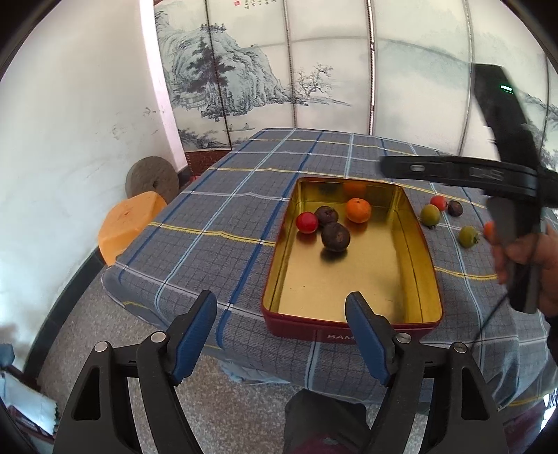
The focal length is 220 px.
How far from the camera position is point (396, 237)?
28.9 centimetres

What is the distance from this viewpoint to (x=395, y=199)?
318 millimetres

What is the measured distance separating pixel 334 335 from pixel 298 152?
476mm

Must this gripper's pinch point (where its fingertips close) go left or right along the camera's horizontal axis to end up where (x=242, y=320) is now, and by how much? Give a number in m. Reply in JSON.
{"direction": "left", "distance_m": 0.041}

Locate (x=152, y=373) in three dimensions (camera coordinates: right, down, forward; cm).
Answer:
(-4.2, 4.6, 5.1)

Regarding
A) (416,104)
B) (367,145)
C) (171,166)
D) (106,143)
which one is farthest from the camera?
(171,166)

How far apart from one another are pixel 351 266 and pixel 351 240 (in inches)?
1.87

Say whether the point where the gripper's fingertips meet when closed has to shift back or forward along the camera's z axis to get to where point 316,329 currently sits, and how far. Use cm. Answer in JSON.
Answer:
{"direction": "forward", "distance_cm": 4.2}

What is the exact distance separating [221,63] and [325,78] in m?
0.685

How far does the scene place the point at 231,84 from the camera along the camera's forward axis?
1.100 m

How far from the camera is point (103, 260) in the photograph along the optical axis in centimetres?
115.0

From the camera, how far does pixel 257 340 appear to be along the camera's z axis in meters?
0.204

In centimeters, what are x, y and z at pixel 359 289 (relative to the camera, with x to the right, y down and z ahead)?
(9.4, 6.2, 23.6)

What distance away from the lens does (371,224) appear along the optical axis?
31.5 centimetres

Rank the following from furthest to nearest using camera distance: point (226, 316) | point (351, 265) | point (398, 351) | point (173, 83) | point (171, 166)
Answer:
point (171, 166)
point (173, 83)
point (351, 265)
point (226, 316)
point (398, 351)

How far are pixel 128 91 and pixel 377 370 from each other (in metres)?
1.820

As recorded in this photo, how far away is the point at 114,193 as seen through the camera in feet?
3.825

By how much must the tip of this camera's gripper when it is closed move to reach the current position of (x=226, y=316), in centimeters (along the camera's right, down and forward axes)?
(-6.0, 5.6, 9.6)

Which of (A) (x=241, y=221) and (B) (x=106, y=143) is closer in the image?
(A) (x=241, y=221)

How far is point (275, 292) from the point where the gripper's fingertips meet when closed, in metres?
0.110

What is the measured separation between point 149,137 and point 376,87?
158.6 centimetres

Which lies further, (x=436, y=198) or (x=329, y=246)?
(x=436, y=198)

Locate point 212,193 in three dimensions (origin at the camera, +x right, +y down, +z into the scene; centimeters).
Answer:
(-14.1, -8.9, 42.6)

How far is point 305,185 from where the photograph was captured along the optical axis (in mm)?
343

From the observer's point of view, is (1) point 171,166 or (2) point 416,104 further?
(1) point 171,166

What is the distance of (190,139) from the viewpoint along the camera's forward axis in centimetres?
149.9

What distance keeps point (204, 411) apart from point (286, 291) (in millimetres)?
735
